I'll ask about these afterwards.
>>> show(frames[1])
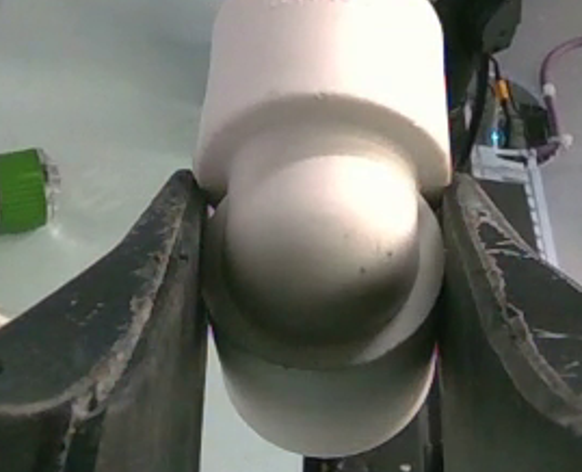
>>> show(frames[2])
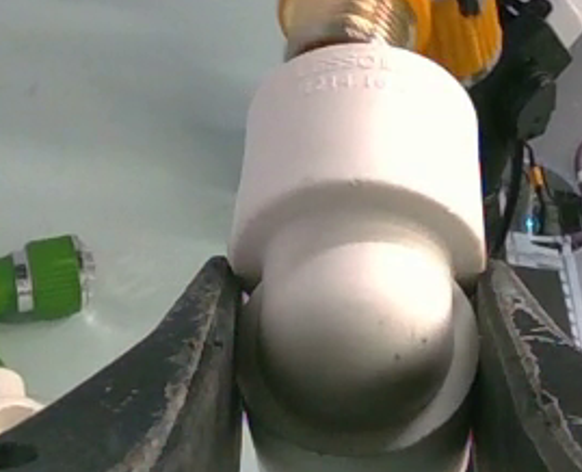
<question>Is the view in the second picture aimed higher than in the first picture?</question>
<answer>yes</answer>
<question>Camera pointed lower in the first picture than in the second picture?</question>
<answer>yes</answer>
